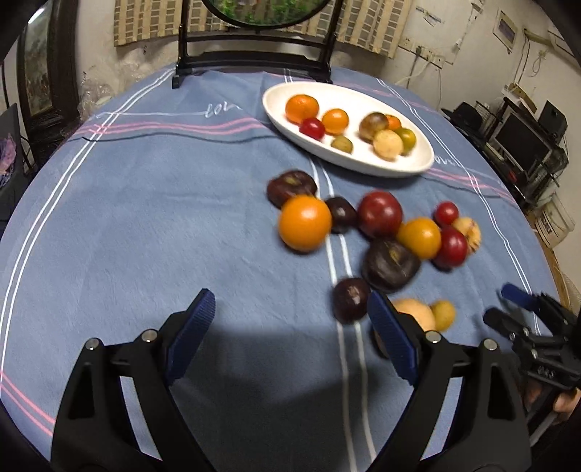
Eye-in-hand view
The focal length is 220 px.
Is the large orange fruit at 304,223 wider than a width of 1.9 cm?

Yes.

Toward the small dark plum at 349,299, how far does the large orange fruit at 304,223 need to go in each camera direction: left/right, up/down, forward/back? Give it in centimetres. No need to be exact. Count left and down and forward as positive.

[-3, 5, -2]

